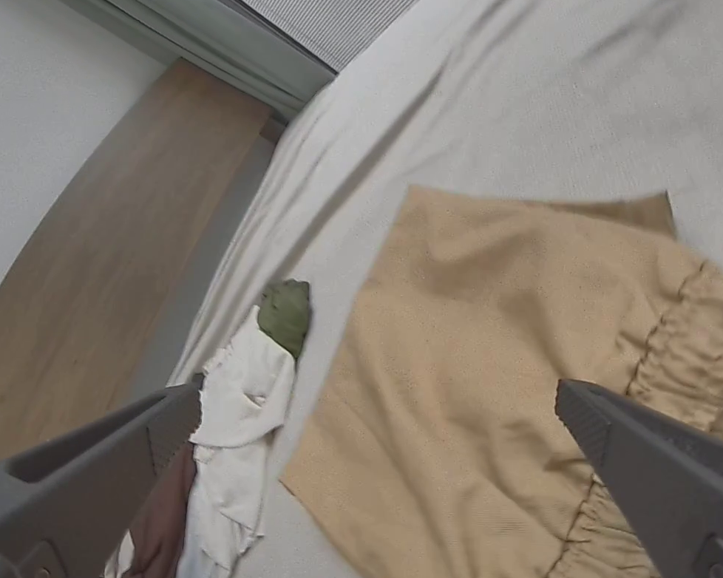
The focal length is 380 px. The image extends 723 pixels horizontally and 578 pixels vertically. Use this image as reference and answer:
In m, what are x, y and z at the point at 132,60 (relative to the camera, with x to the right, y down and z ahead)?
(-0.823, -0.756, 1.067)

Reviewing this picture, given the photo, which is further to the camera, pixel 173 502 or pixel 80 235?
pixel 80 235

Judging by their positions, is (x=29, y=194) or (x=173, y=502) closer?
(x=173, y=502)

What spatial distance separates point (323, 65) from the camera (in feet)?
3.741

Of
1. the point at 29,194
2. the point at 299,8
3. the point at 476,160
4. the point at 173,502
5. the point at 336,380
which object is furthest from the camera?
the point at 299,8

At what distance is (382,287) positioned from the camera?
268mm

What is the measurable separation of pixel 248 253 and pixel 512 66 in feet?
2.244

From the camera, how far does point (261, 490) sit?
1.176 ft

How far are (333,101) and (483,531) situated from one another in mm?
954

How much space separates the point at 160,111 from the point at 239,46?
0.327 meters

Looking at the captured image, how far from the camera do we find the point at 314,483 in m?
0.233

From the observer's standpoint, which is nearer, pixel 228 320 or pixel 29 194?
pixel 228 320

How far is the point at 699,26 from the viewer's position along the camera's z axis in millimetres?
148

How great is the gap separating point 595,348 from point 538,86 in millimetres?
245

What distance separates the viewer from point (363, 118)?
61.2 centimetres

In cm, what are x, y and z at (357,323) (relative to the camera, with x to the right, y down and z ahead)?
(-0.3, 2.4, 26.7)

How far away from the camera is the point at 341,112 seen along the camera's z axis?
2.512 feet

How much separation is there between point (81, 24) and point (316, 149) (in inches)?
43.36

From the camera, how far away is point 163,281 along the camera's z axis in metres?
0.960

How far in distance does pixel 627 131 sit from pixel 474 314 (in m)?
0.143

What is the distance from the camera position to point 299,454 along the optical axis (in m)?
0.262

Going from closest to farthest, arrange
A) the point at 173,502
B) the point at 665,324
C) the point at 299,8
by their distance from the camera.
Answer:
1. the point at 665,324
2. the point at 173,502
3. the point at 299,8

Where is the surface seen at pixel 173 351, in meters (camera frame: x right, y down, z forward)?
(-0.483, 0.175, 0.957)
